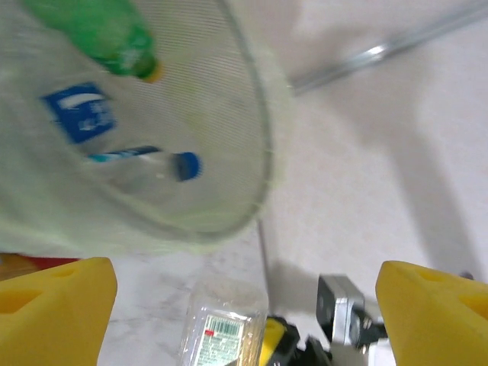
How long would a straight line from the blue label @ [80, 107] to the green bottle @ [109, 30] be? Roughly is fine. Say it as you would aloud.
seven centimetres

Tell me the width of the blue label @ [80, 107] in the real world. Roughly is fine. Say it as you would aloud.
five centimetres

What's the camera's distance to the green bottle? Roughly is fine. Say it as you would aloud.
twenty-three centimetres

